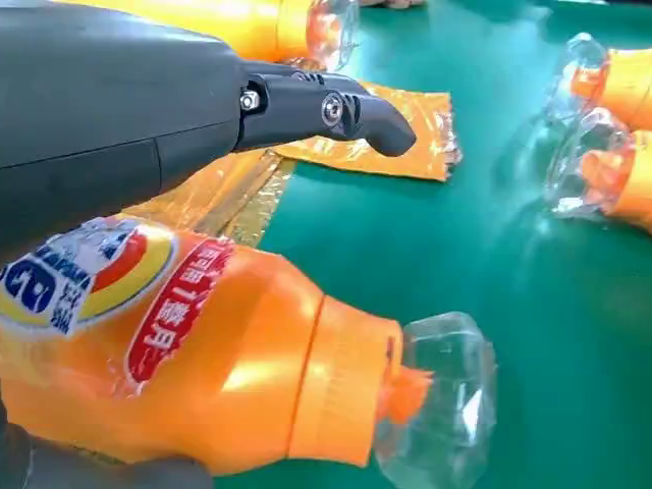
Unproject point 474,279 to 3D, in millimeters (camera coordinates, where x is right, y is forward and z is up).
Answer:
(82, 248, -20)

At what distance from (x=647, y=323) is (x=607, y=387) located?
52 millimetres

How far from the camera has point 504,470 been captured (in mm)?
175

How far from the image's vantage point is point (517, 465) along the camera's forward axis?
177mm

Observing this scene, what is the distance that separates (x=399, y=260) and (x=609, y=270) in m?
0.119

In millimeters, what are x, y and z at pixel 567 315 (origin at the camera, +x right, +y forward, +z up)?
(125, 233, -37)

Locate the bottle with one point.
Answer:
(194,357)

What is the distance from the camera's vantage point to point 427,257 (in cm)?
25.8

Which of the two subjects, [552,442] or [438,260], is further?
[438,260]

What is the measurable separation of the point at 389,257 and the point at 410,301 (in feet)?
0.107

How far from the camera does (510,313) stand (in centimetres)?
23.2

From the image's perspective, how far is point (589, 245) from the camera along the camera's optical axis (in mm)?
272

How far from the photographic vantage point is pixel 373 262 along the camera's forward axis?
0.253 metres

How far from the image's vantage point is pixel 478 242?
0.269 meters

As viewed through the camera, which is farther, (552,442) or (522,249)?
(522,249)

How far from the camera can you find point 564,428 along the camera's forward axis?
0.189 m

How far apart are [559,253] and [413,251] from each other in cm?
8.7
